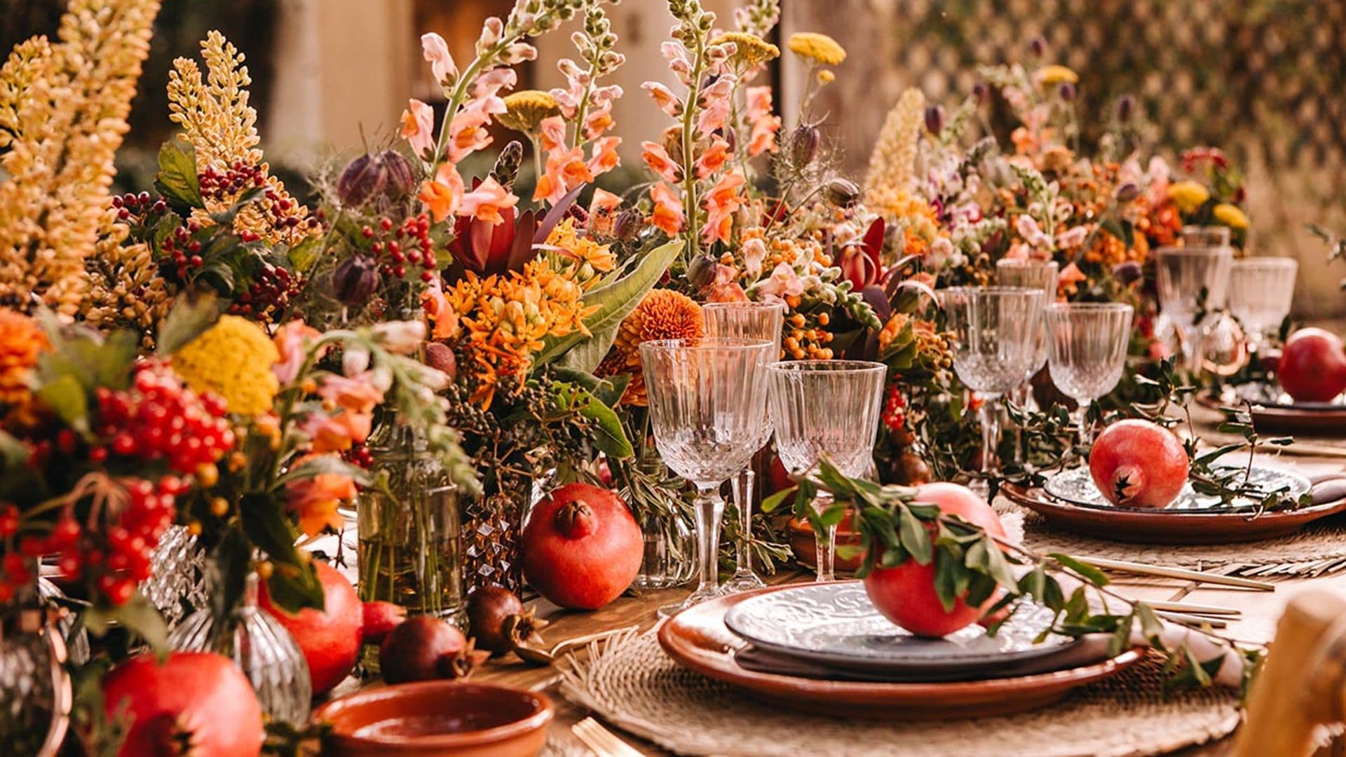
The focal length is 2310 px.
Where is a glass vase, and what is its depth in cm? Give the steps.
Pixel: (254, 653)
Opposite edges: (201, 609), (310, 704)
Size in pixels = sqrt((310 - 201)^2 + (704 - 609)^2) = 145 px
True size: about 7.6 cm
Distance from the camera = focal length * true size / size in pixels = 2310 * 7.6 / 145 = 121.1 cm
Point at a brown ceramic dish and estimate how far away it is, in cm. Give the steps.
Pixel: (861, 699)
Opposite edges: (660, 643), (1132, 663)
Size in pixels = sqrt((1132 - 660)^2 + (663 - 643)^2) = 472 px
True size: about 25.7 cm
Distance from the camera = focal length * true size / size in pixels = 2310 * 25.7 / 472 = 125.8 cm
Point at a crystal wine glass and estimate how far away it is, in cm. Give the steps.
Pixel: (742, 482)
Opposite edges: (744, 590), (747, 302)
Size in pixels = sqrt((747 - 744)^2 + (590 - 302)^2) = 288 px
True size: about 20.5 cm
Distance from the camera = focal length * true size / size in pixels = 2310 * 20.5 / 288 = 164.4 cm
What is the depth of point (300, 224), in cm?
153.6
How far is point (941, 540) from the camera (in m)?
1.28
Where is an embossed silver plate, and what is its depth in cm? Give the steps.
Pixel: (875, 637)
Opposite edges: (724, 619), (1075, 643)
Size in pixels = sqrt((1075 - 724)^2 + (643 - 619)^2) = 352 px
True size: about 20.1 cm
Distance from the camera = focal length * true size / size in pixels = 2310 * 20.1 / 352 = 131.9 cm
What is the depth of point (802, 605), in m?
1.39
